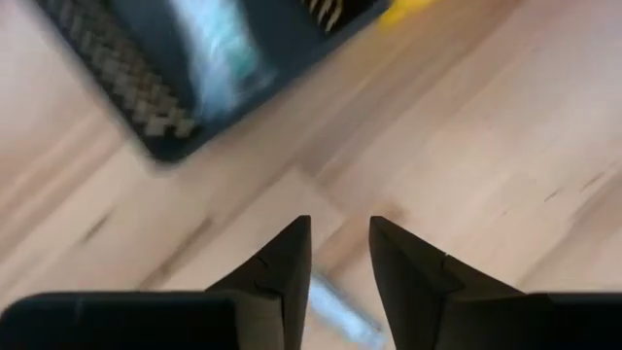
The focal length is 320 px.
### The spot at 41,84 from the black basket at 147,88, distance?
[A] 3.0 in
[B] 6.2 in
A

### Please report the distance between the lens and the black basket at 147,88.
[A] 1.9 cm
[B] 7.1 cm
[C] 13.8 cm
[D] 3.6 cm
C

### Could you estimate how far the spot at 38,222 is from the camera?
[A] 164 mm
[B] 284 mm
A

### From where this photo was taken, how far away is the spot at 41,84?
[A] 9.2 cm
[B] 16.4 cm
B

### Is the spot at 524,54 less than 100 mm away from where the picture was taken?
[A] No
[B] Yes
A

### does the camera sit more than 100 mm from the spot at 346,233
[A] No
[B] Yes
B

